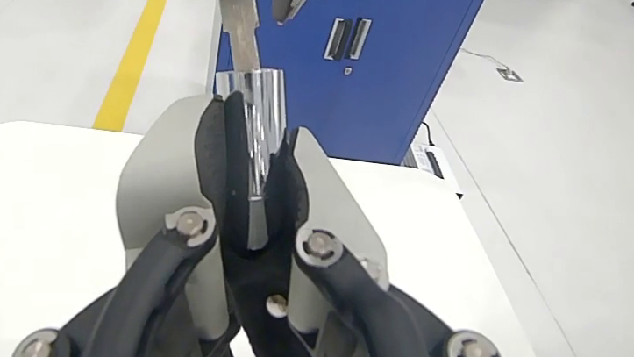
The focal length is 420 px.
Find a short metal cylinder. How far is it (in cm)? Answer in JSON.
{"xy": [260, 88], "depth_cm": 11.2}
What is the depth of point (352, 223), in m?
0.092
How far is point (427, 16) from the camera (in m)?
1.026
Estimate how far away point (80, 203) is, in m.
0.439
